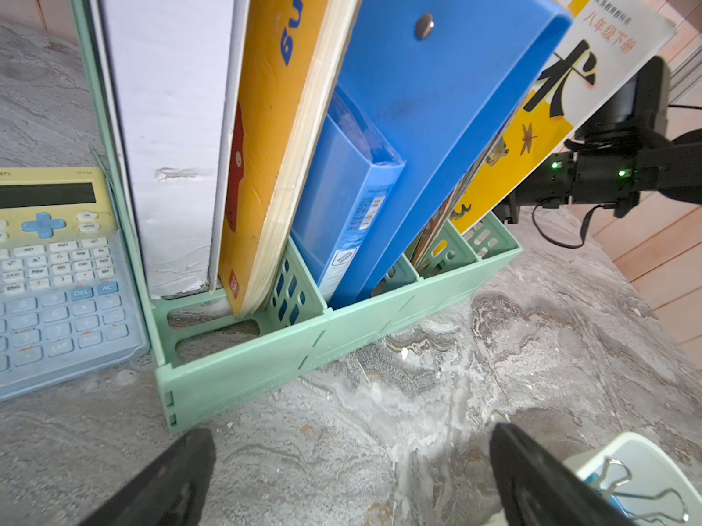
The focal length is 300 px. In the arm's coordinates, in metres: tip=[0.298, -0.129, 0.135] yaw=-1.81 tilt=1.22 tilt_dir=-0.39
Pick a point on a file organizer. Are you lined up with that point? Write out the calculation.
File organizer: at (308, 335)
Going straight down, the gripper lands at: (275, 487)
Error right in the image ≈ -0.008 m (measured parallel to the ground, though from here the point appears right of the landing spot)
Error up in the image ≈ 0.057 m
Image right, in the arm's axes = (cos(yaw), sin(yaw)) = (cos(-1.81), sin(-1.81)) = (-0.237, -0.972)
Image up, in the arm's axes = (-sin(yaw), cos(yaw)) = (0.972, -0.237)
Move = error right × image right + error up × image up = -0.008 × (-0.237, -0.972) + 0.057 × (0.972, -0.237) = (0.057, -0.006) m
Target = tip + move = (0.298, -0.129) + (0.057, -0.006) = (0.355, -0.135) m
Distance to move = √(0.057² + (-0.006)²) = 0.057 m
Lined up (within 0.02 m)? 0.057 ≥ 0.02, so no
